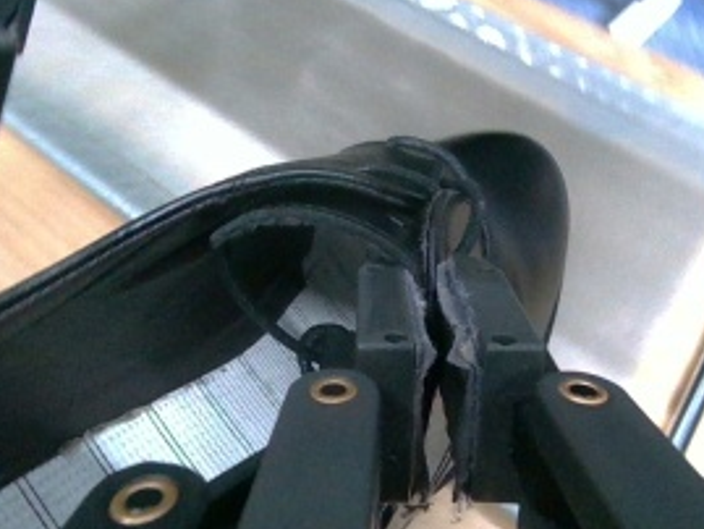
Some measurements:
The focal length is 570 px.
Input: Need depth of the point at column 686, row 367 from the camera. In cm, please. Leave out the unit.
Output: 24.7
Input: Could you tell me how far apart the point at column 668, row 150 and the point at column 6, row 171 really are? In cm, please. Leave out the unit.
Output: 35.7
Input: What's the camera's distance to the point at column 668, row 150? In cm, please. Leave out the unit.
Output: 32.2
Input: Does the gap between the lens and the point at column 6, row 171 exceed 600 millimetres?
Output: no
